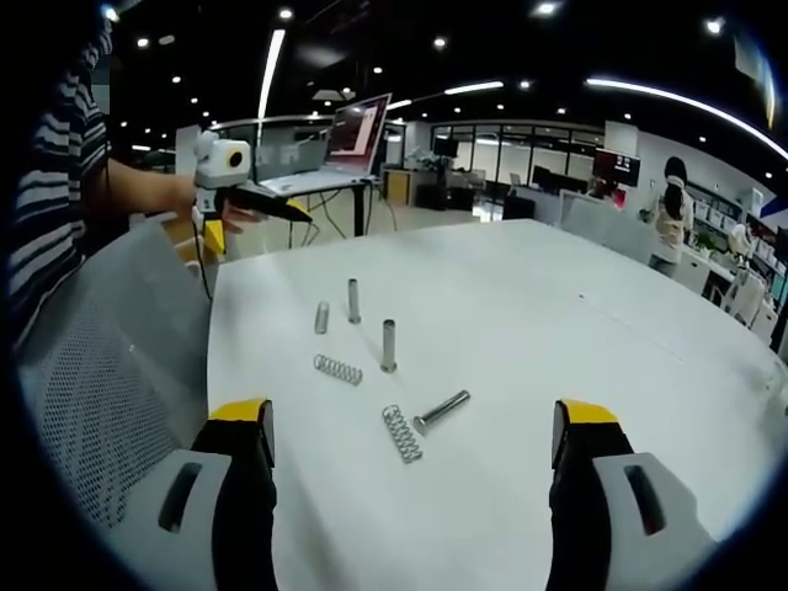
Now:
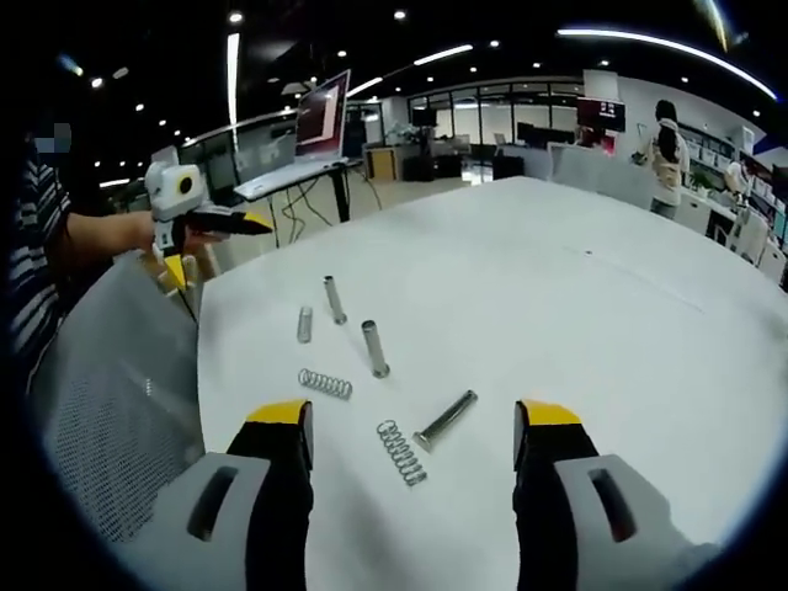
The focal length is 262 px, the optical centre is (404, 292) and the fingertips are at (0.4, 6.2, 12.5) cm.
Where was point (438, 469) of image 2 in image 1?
[432, 452]
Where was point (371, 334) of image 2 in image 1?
[390, 331]
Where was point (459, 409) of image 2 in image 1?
[454, 403]
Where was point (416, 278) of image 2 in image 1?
[427, 296]
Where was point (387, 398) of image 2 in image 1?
[392, 389]
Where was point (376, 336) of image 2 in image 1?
[393, 335]
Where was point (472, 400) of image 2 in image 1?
[465, 398]
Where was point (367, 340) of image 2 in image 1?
[385, 336]
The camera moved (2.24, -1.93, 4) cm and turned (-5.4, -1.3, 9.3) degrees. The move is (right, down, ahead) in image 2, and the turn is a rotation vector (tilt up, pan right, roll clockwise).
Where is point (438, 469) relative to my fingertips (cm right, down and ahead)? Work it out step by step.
In image 1: (432, 452)
Lens distortion: too large to triangulate
Estimated depth ≈ 14.9 cm
Right of the camera ≈ 2.4 cm
Down from the camera ≈ 12.2 cm
From the fingertips = (right, down, depth) − fingertips = (2.4, 12.2, 14.9) − (0.4, 6.2, 12.5) = (2.0, 6.0, 2.4) cm
Would closing now pinch that exact spot? no
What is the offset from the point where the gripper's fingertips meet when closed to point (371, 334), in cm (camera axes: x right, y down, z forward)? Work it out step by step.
In image 1: (390, 331)
Lens distortion: small
Without the rotation = (390, 331) rotated by (5.4, 1.3, -9.3) degrees = (400, 307)
Parallax in x = 400 − 371 = 29 px
Pixels from centre = 400 − 404 = -4 px
Depth = (focal length × move right − pixels from centre × move ahead) / parallax = (262 × 2.24 − (-4) × 4) / 29 = (586.88 − (-16)) / 29 = 602.88 / 29 = 20.8 cm
Right of the camera = (x − centre x) × depth / focal length = (371 − 404) × 20.8 / 262 = -2.6 cm
Down from the camera = (y − centre y) × depth / focal length = (334 − 292) × 20.8 / 262 = 3.3 cm
From the fingertips = (right, down, depth) − fingertips = (-2.6, 3.3, 20.8) − (0.4, 6.2, 12.5) = (-3.0, -2.9, 8.3) cm
Would closing now pinch that exact spot? no
